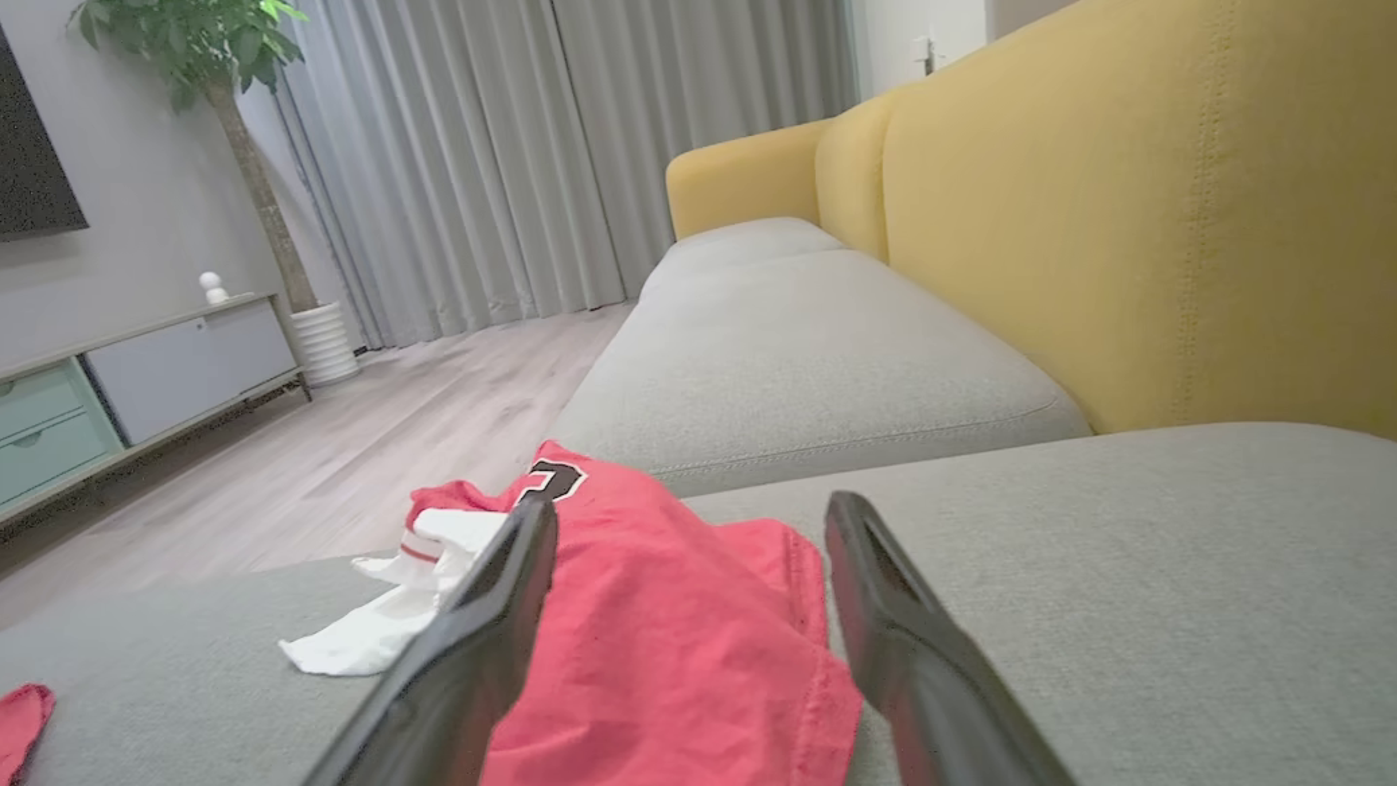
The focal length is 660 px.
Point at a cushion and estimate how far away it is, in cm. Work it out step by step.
Position in the image: (785, 370)
Opposite edges: (571, 400), (993, 336)
Span in the image = √((993 - 571)² + (400 - 336)²) = 427 px
Physical span ≈ 49.3 cm
Depth = focal length · physical span / span in the image = 660 · 49.3 / 427 = 76.2 cm
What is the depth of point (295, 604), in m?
0.417
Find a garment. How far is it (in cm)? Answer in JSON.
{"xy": [672, 743], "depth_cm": 22.1}
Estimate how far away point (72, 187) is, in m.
2.217
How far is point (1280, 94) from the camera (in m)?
0.423
